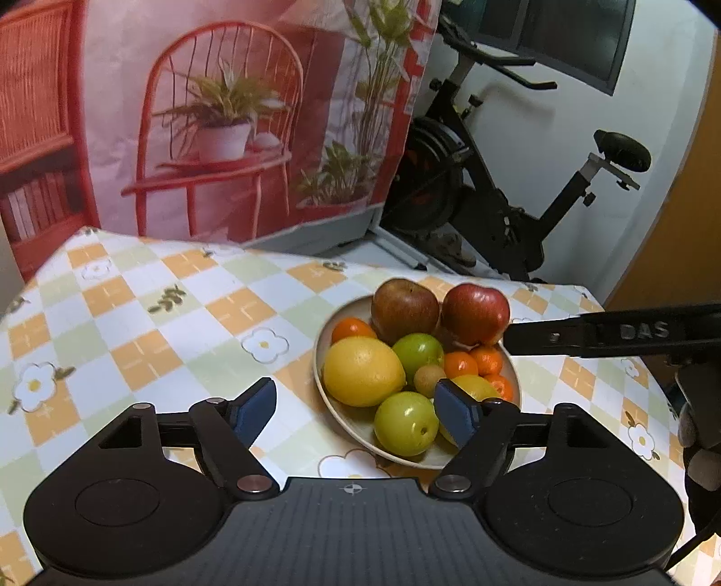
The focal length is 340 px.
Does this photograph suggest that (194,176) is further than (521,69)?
No

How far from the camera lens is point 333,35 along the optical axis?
25.89 inches

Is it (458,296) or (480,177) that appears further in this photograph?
(480,177)

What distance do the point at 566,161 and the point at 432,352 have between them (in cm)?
126.3

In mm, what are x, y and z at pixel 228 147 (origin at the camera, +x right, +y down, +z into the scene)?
(-288, -364, 680)

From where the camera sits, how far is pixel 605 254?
1.09m

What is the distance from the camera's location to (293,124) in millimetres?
771

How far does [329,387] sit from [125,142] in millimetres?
617

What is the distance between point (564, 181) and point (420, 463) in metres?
1.34

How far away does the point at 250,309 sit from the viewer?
334 mm

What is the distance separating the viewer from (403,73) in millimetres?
905

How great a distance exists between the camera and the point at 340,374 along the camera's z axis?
23.8cm

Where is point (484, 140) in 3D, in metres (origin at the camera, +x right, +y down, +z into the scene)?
(0.570, -0.716, 1.266)

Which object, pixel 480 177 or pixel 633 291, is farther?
pixel 480 177

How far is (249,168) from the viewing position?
0.76m

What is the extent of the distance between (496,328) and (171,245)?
397 mm

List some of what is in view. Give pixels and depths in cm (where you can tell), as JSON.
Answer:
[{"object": "large lemon", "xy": [363, 372], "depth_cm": 23.5}, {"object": "counter", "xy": [135, 316], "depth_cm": 29.0}, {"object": "shallow beige bowl", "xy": [322, 379], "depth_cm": 25.9}, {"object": "little brownish fruit", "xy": [428, 380]}]

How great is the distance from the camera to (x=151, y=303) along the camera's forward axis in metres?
0.31
